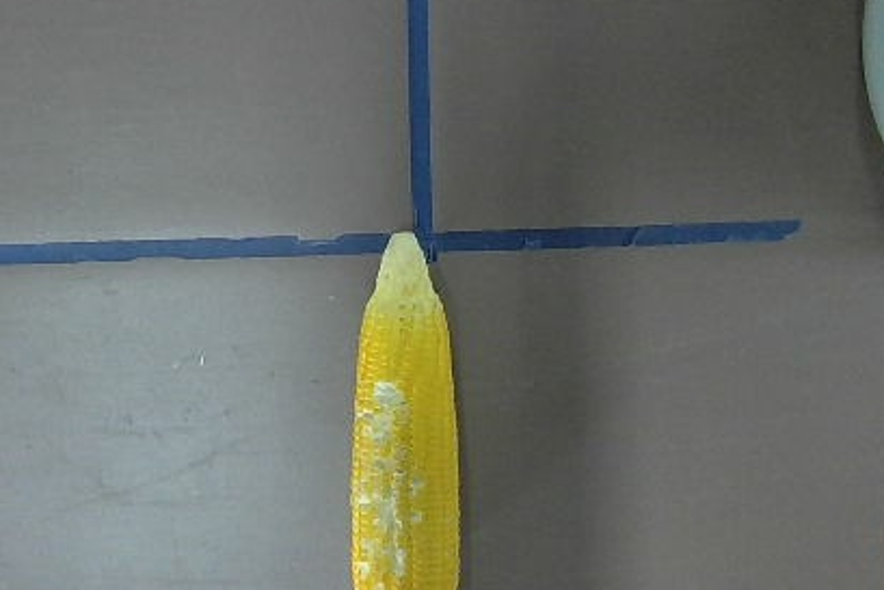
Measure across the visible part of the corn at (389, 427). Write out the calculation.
Physical span: about 4.8 cm
Edges: (355, 429), (454, 426)
Apparent span = sqrt((454 - 355)^2 + (429 - 426)^2) = 99 px
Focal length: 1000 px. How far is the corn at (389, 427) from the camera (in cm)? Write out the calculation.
Depth = focal length * physical span / apparent span = 1000 * 4.8 / 99 = 48.5 cm
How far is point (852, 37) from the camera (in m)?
0.478
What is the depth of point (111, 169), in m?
0.487
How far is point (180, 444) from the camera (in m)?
0.503
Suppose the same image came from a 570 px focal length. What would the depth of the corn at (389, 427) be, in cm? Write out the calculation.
Depth = focal length * physical span / apparent span = 570 * 4.8 / 99 = 27.6 cm
